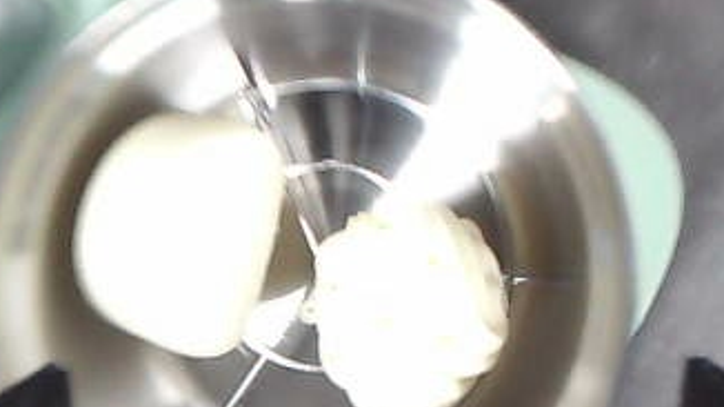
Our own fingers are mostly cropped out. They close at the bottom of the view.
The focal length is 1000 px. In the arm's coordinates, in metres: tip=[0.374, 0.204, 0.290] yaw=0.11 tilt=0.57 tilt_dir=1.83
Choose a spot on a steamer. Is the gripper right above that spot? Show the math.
Steamer: pixel (314, 281)
Where the gripper would land: (424, 371)
Gap right in the image: about -0.032 m
Gap up in the image: about 0.024 m
Image right, in the arm's axes = (cos(yaw), sin(yaw)) = (cos(0.11), sin(0.11)) = (0.994, 0.110)
Image up, in the arm's axes = (-sin(yaw), cos(yaw)) = (-0.110, 0.994)
Move = gap right * image right + gap up * image up = -0.032 * (0.994, 0.110) + 0.024 * (-0.110, 0.994) = (-0.034, 0.020) m
New position = tip + move = (0.374, 0.204) + (-0.034, 0.020) = (0.340, 0.224) m
Distance to move = sqrt((-0.034)^2 + 0.020^2) = 0.039 m
Lined up (within 0.02 m)? 0.039 >= 0.02, so no
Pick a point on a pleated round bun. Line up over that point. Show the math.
Pleated round bun: pixel (411, 312)
Where the gripper would land: (424, 371)
Gap right in the image: about -0.002 m
Gap up in the image: about 0.014 m
Image right, in the arm's axes = (cos(yaw), sin(yaw)) = (cos(0.11), sin(0.11)) = (0.994, 0.110)
Image up, in the arm's axes = (-sin(yaw), cos(yaw)) = (-0.110, 0.994)
Move = gap right * image right + gap up * image up = -0.002 * (0.994, 0.110) + 0.014 * (-0.110, 0.994) = (-0.004, 0.014) m
New position = tip + move = (0.374, 0.204) + (-0.004, 0.014) = (0.370, 0.218) m
Distance to move = sqrt((-0.004)^2 + 0.014^2) = 0.015 m
Lined up already (within 0.02 m)? 0.015 < 0.02, so yes
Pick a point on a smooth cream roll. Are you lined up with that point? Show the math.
Smooth cream roll: pixel (178, 234)
Where the gripper would land: (424, 371)
Gap right in the image: about -0.062 m
Gap up in the image: about 0.033 m
Image right, in the arm's axes = (cos(yaw), sin(yaw)) = (cos(0.11), sin(0.11)) = (0.994, 0.110)
Image up, in the arm's axes = (-sin(yaw), cos(yaw)) = (-0.110, 0.994)
Move = gap right * image right + gap up * image up = -0.062 * (0.994, 0.110) + 0.033 * (-0.110, 0.994) = (-0.065, 0.026) m
New position = tip + move = (0.374, 0.204) + (-0.065, 0.026) = (0.309, 0.230) m
Distance to move = sqrt((-0.065)^2 + 0.026^2) = 0.070 m
Lined up (within 0.02 m)? 0.070 >= 0.02, so no
